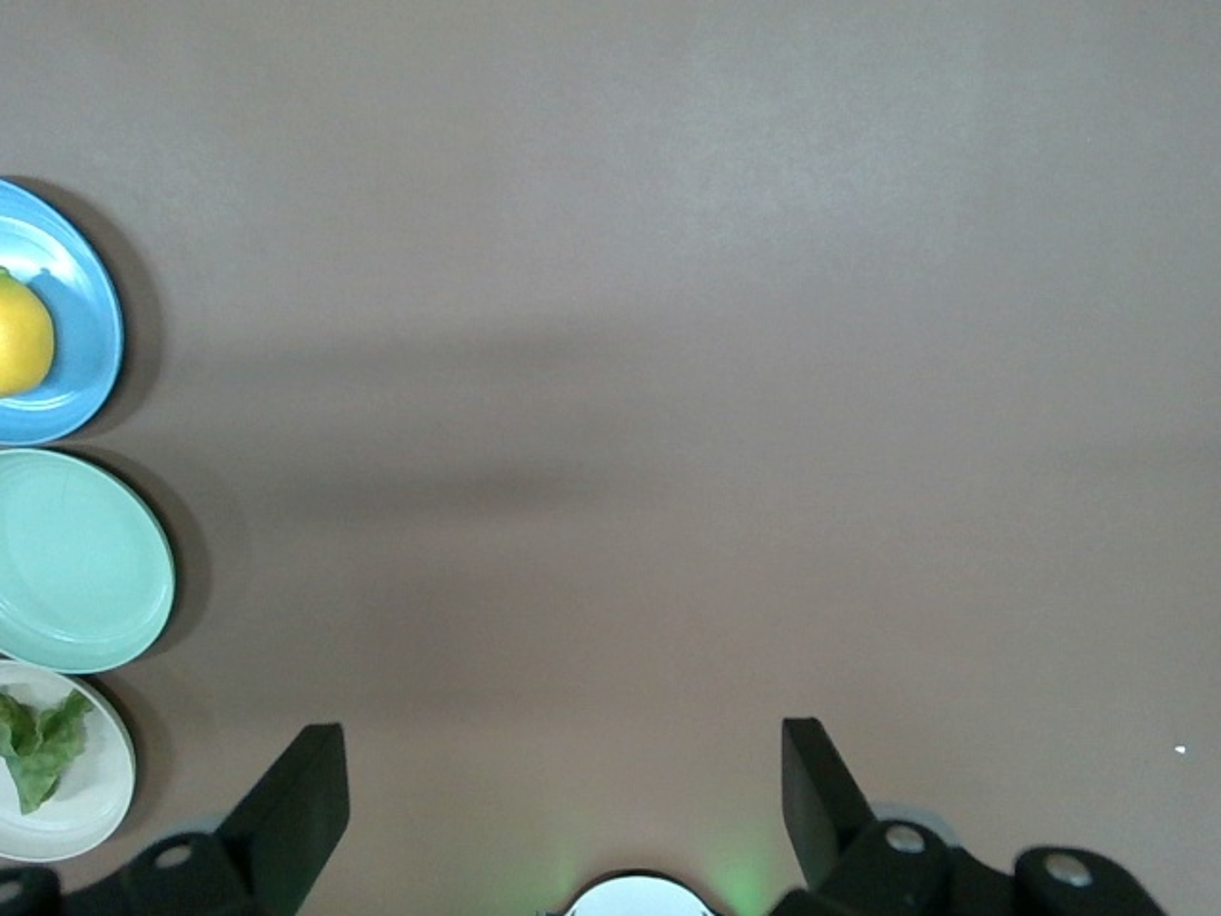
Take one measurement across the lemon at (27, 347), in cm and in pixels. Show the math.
True size ≈ 7.4 cm
Edge pixels: (27, 287), (27, 390)
Size in pixels = 390 - 287 = 103 px
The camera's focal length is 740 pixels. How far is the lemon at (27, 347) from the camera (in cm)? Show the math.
Depth = focal length · true size / size in pixels = 740 · 7.4 / 103 = 53.2 cm
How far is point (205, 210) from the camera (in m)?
0.53
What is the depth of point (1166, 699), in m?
0.62
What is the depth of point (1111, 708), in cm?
62.4
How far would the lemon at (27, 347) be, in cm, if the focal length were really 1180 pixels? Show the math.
Depth = focal length · true size / size in pixels = 1180 · 7.4 / 103 = 84.8 cm
